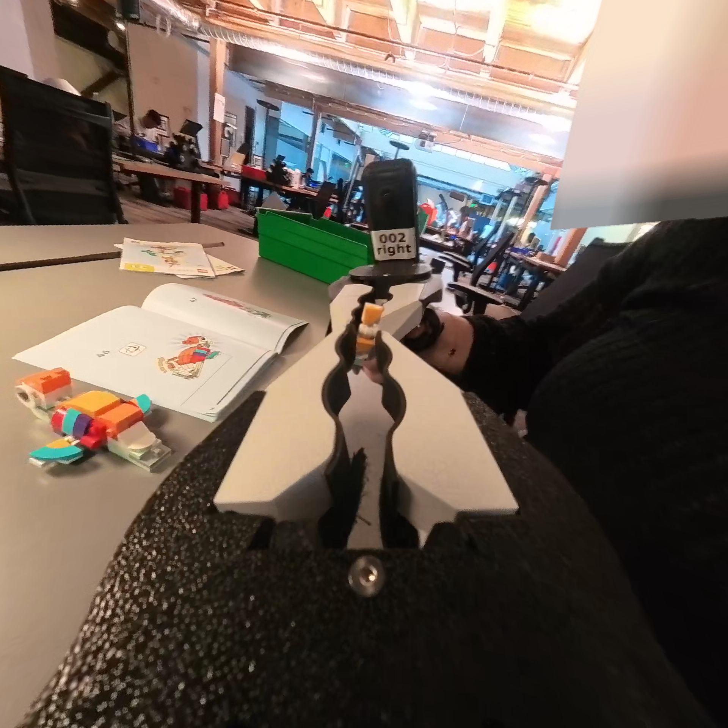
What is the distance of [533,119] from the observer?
4608 mm

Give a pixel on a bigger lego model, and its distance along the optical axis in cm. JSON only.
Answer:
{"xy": [94, 421], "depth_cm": 18.7}

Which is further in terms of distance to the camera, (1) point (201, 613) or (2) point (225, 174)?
(2) point (225, 174)

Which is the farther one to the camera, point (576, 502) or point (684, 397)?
point (684, 397)

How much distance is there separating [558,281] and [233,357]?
3.802 ft

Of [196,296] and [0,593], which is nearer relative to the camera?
[0,593]

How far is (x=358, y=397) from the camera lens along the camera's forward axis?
32.7cm

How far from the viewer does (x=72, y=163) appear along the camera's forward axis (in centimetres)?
161.0

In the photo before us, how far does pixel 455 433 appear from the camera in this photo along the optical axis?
0.266 ft

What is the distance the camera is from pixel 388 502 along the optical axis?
0.726ft

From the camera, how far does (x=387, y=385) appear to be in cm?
10.7

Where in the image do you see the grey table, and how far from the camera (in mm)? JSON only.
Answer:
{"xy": [57, 546], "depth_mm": 150}

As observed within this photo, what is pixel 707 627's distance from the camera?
5.48 inches

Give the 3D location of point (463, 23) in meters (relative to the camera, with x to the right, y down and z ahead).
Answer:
(1.383, -4.746, 4.259)

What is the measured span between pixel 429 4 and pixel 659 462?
6380 mm

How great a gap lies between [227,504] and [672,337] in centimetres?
27.9

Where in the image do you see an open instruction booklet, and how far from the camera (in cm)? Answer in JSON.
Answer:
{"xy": [157, 346], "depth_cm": 29.7}

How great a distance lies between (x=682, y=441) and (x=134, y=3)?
3.77 m

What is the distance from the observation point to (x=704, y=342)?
0.618ft

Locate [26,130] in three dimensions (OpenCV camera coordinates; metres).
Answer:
(-1.544, -1.067, 1.396)
